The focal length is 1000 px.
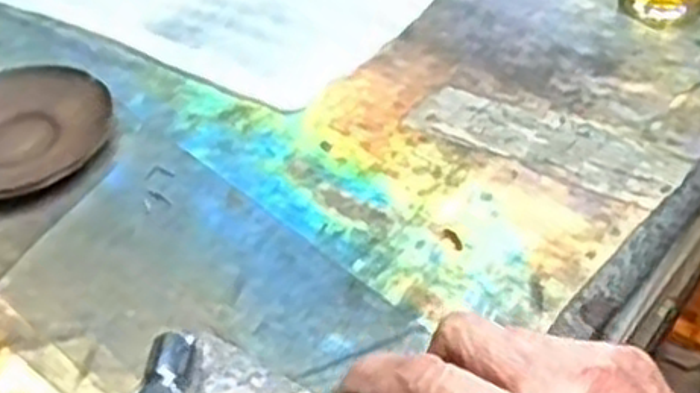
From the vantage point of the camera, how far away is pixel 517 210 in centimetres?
51.1

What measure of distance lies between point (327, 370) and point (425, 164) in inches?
5.79

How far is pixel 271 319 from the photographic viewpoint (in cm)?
46.9

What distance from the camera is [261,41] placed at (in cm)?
63.9

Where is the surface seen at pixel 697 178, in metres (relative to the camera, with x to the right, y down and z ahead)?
(0.171, -0.009, 0.495)

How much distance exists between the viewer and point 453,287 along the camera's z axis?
0.472 m

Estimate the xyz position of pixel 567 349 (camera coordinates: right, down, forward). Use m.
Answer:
(0.064, 0.045, 0.299)

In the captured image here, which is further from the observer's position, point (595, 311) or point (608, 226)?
point (608, 226)

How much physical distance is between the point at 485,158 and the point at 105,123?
0.220 m

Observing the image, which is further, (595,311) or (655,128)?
(655,128)

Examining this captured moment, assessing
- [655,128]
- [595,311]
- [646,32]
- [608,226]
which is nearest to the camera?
[595,311]

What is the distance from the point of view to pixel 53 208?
53.6 cm

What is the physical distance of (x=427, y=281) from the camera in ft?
1.564

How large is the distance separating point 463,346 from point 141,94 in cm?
35.4

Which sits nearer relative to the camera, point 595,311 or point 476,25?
point 595,311

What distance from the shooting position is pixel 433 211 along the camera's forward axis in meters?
0.513

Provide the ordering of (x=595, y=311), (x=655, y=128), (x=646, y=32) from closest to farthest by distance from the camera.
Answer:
(x=595, y=311) < (x=655, y=128) < (x=646, y=32)

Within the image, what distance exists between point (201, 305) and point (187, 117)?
149 millimetres

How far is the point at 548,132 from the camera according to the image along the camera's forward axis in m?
0.554

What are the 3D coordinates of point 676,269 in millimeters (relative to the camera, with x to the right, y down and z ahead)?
(154, 34, 476)

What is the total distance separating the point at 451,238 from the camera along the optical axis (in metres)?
0.497

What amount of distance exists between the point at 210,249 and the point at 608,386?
10.38 inches

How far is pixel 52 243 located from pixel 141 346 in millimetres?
92
